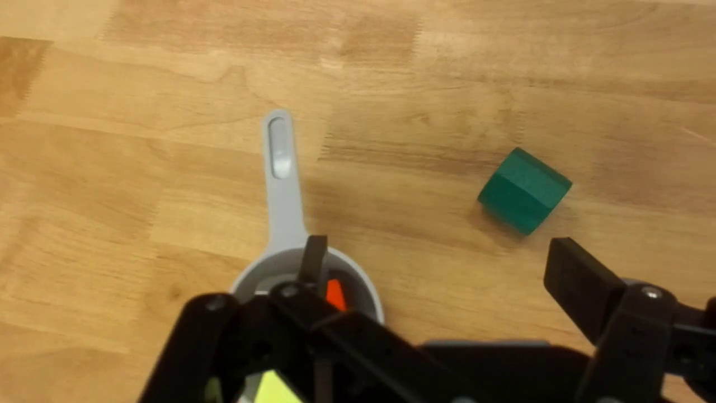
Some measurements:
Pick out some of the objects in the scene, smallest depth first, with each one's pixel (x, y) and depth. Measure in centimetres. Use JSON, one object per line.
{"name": "gray measuring cup", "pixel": [280, 261], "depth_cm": 22.5}
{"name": "green wooden block", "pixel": [523, 191], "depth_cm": 22.7}

